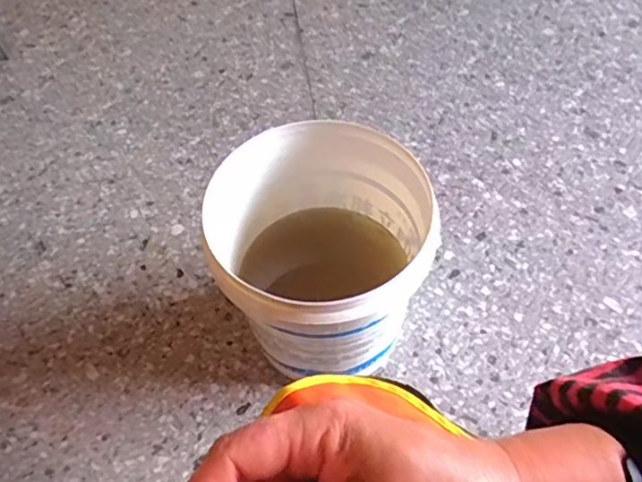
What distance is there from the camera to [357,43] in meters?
1.30

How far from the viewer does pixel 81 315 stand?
935 mm

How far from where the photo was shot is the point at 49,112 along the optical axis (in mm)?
1199

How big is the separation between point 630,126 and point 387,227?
2.011 feet

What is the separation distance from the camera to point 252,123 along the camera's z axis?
1165 mm

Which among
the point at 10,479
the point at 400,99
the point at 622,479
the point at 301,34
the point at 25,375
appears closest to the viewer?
the point at 622,479

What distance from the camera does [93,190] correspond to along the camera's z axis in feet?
3.55

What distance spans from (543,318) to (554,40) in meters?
0.72

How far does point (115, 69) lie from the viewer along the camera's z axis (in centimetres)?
126.7

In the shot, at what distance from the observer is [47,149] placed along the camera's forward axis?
1.14m

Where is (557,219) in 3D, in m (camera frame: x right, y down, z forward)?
(0.416, -0.039, 1.005)

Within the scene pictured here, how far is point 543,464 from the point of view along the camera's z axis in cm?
21.9

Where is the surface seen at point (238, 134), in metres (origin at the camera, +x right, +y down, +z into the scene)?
(-0.165, -0.213, 1.149)

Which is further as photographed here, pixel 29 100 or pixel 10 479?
pixel 29 100

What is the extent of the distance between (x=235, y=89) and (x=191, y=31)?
0.23 meters

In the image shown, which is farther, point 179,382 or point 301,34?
point 301,34

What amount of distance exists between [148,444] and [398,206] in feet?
1.61

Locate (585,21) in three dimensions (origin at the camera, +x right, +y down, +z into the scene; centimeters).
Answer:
(60.8, -50.6, 131.6)

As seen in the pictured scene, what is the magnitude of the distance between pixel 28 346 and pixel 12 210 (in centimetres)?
29.1

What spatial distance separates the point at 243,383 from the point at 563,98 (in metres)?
0.86

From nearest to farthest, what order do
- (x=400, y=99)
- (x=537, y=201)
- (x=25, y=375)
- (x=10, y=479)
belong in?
(x=10, y=479) → (x=25, y=375) → (x=537, y=201) → (x=400, y=99)

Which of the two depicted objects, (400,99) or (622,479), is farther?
(400,99)

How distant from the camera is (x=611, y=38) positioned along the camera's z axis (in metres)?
1.28
